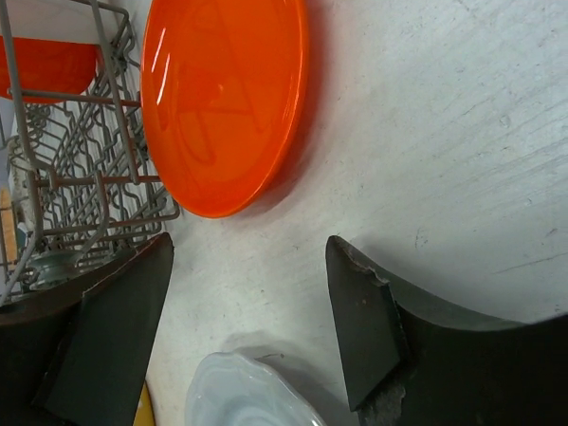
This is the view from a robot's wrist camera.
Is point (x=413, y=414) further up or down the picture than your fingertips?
In the picture, point (x=413, y=414) appears further down.
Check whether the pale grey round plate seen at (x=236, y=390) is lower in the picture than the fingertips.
Yes.
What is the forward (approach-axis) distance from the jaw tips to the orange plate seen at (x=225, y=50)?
Looks like 11.1 centimeters.
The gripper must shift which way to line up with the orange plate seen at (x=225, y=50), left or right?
Left, as far as I can tell.
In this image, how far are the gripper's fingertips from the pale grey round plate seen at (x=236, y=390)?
The gap is 10.0 centimeters.
